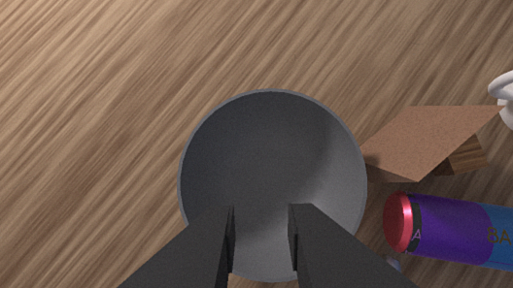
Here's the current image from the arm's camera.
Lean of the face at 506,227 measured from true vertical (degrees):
69°
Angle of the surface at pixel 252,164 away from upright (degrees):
90°
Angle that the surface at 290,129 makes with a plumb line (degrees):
46°
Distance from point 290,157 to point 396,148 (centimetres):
9.9 cm
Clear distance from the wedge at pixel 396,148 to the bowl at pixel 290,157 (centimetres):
1.4 cm
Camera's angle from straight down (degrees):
9°
